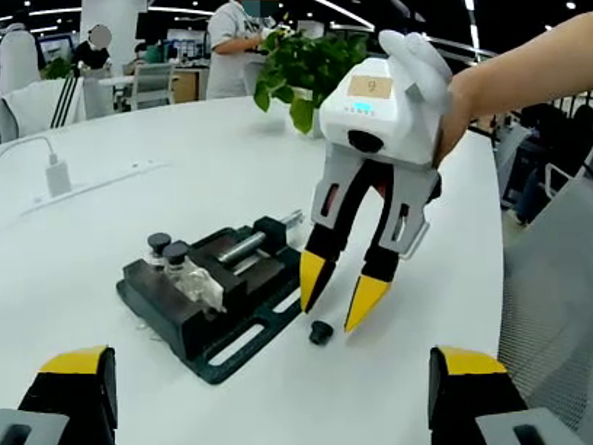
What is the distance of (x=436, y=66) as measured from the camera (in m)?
0.147

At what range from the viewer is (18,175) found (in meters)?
0.434

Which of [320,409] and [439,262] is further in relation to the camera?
[439,262]

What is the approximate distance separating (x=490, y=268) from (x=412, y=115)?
0.301 meters

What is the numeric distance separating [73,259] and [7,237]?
13.6cm

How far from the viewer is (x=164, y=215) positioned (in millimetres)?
372

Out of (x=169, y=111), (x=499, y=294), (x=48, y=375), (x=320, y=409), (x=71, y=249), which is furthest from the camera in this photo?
(x=169, y=111)

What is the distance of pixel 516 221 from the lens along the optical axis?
7.766 ft

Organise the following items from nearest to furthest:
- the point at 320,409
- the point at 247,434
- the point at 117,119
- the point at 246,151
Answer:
the point at 247,434 → the point at 320,409 → the point at 246,151 → the point at 117,119

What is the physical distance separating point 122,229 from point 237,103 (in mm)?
1061

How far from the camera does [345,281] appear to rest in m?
0.304

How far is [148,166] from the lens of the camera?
51.5 centimetres

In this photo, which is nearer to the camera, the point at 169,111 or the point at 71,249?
the point at 71,249

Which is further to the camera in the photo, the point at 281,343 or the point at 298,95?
the point at 298,95

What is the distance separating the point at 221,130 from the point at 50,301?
0.678m

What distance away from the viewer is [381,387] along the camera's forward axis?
198 millimetres

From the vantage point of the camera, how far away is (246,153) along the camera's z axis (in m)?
0.628

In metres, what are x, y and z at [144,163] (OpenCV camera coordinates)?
(-0.288, -0.113, 0.529)

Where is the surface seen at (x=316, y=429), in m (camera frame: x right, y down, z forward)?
(0.016, 0.132, 0.165)

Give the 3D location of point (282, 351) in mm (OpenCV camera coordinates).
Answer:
(-9, 98, 221)

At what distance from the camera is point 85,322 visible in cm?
20.3

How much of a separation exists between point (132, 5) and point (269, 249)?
18.851ft

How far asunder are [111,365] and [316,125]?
29.83 inches
